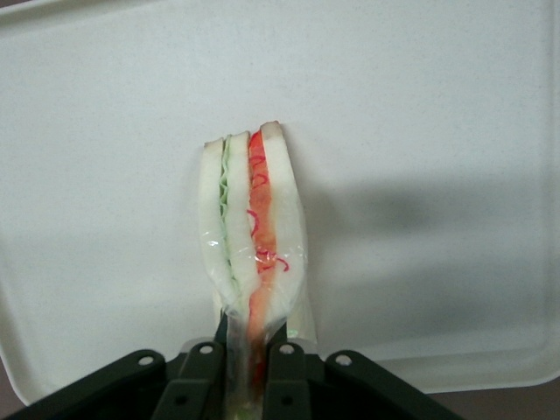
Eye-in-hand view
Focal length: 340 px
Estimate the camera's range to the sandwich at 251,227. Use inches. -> Depth: 6.2 inches.
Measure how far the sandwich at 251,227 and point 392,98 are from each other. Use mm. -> They're about 108 millimeters apart.
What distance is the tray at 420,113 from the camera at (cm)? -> About 18.9 centimeters.
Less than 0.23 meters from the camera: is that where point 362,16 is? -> yes
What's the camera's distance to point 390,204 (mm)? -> Maybe 202 millimeters.
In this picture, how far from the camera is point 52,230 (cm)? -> 22.6 centimeters from the camera.
